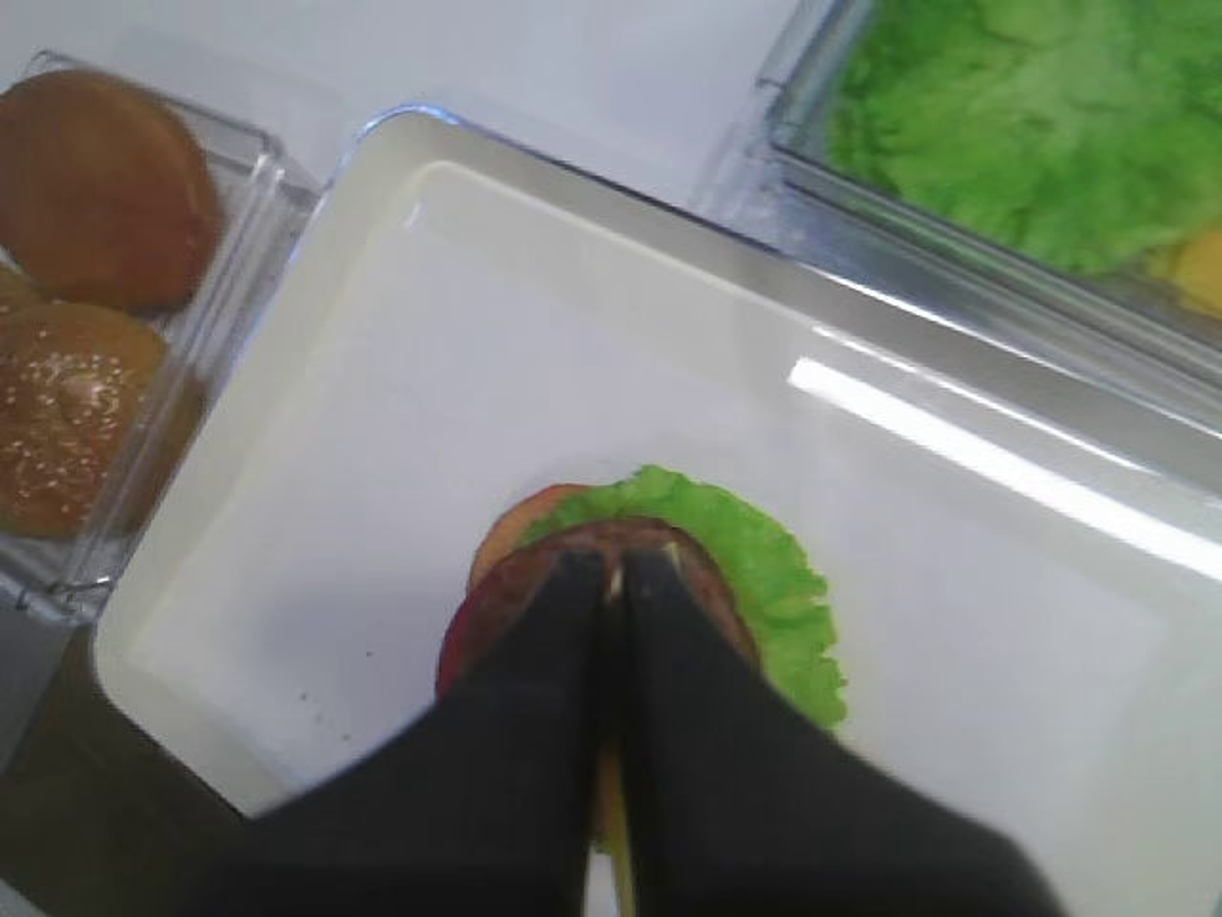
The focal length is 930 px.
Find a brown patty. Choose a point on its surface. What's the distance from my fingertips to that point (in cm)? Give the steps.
Where the fingertips would meet: at (612, 620), depth ≈ 12.2 cm
Brown patty: at (107, 191), depth ≈ 36.2 cm
Forward = object depth - fingertip depth = 36.2 - 12.2 = 24.0 cm
Right of the fingertips ≈ -19.5 cm
Down from the fingertips ≈ -11.7 cm
Straight-line distance = sqrt(forward^2 + right^2 + down^2) = sqrt(24.0^2 + (-19.5)^2 + (-11.7)^2) = 33.1 cm
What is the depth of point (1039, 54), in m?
0.276
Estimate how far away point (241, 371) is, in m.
0.353
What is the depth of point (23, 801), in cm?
141.4
